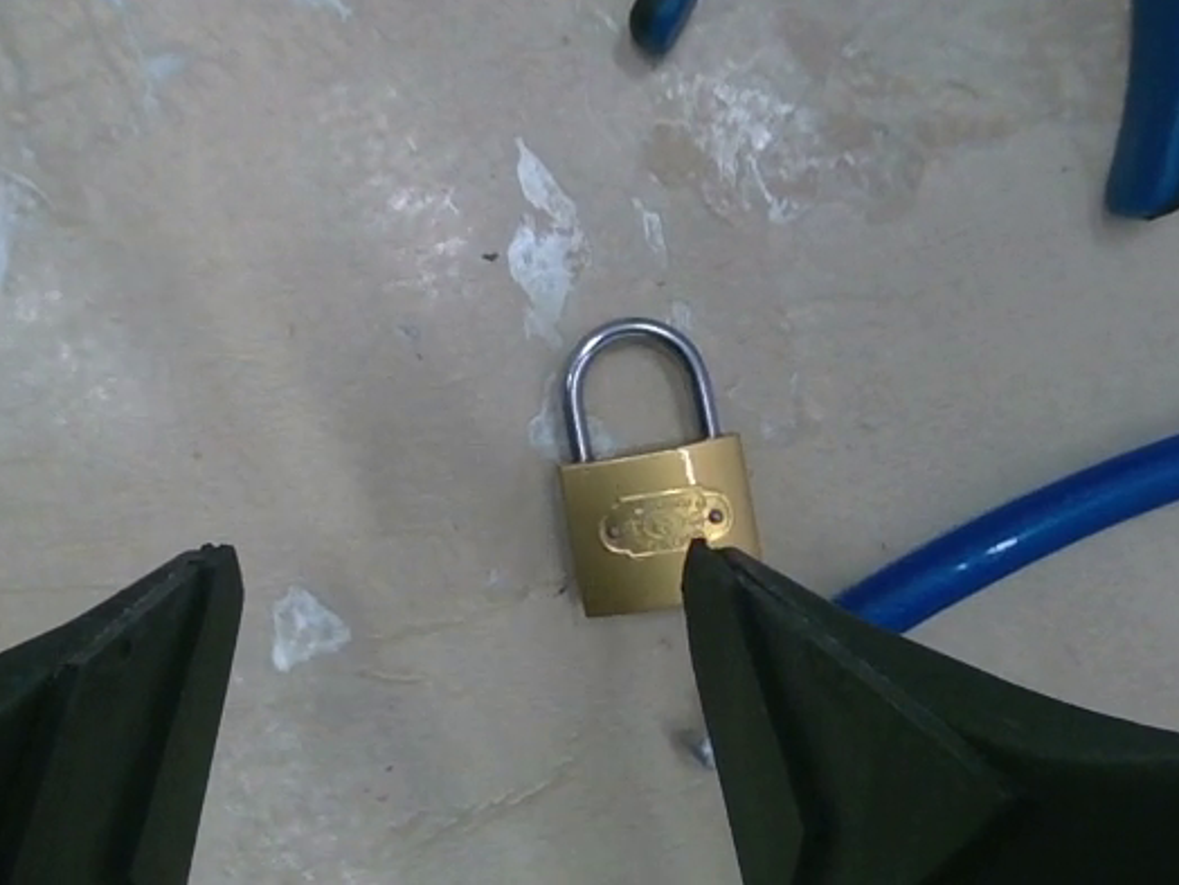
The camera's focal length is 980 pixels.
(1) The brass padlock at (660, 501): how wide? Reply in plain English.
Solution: From the image, the width of the brass padlock at (660, 501) is estimated at 4 centimeters.
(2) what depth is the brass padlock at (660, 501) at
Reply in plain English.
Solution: Seen from the camera, the brass padlock at (660, 501) lies at a depth of 19 centimeters.
